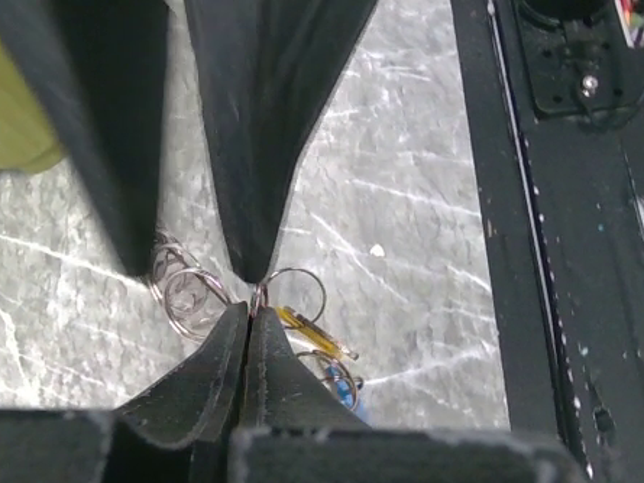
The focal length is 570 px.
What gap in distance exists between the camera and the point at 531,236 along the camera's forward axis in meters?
0.398

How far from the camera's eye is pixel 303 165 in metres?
0.433

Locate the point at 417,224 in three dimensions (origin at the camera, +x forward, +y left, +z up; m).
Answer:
(0.405, -0.066, 0.011)

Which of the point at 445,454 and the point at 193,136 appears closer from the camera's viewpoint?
the point at 445,454

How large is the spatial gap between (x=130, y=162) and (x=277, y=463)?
10.0cm

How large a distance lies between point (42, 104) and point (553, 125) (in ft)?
1.267

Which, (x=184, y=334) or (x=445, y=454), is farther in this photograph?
(x=184, y=334)

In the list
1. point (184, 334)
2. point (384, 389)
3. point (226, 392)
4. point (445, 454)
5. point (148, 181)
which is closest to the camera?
point (445, 454)

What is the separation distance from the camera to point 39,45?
97 mm

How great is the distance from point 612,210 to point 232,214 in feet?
1.148

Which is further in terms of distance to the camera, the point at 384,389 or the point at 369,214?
the point at 369,214

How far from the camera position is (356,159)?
0.430 m

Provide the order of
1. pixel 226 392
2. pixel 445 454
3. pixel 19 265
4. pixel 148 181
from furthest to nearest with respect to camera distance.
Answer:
pixel 19 265, pixel 148 181, pixel 226 392, pixel 445 454

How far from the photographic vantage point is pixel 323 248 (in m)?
0.406

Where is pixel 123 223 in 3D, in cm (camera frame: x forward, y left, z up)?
(11.8, 4.2, 0.4)

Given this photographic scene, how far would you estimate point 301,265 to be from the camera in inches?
15.89

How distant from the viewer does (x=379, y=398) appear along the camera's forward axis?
0.364 metres

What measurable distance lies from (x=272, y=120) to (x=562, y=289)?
12.30 inches

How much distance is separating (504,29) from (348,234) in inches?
8.08

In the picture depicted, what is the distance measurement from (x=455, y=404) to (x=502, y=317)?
66 millimetres

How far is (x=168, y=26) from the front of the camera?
0.439ft

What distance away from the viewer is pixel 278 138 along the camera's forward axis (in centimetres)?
12.0

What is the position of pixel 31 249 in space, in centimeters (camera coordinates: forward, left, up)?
(43.5, 23.2, -0.6)
